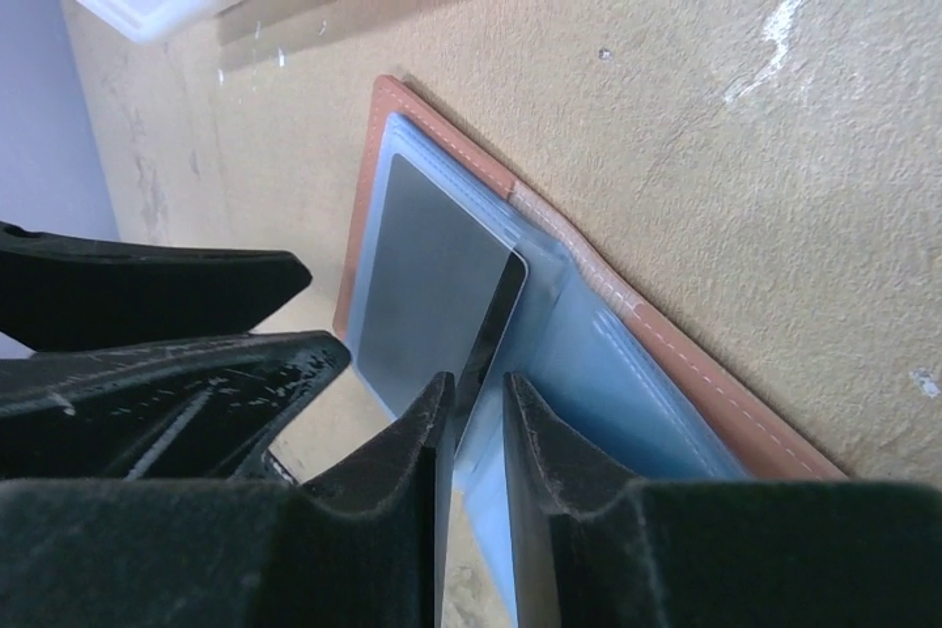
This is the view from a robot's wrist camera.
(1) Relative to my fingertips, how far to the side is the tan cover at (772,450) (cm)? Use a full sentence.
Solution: Centering the tool tip on the tan cover at (772,450) calls for a sideways translation of 5.4 cm right.
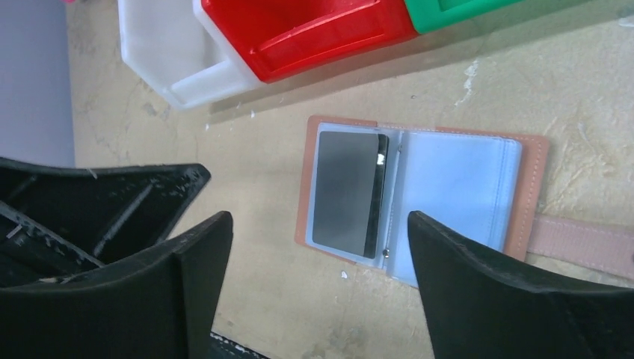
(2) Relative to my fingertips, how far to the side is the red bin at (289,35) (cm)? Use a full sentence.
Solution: Centering the tool tip on the red bin at (289,35) calls for a sideways translation of 2.0 cm left.
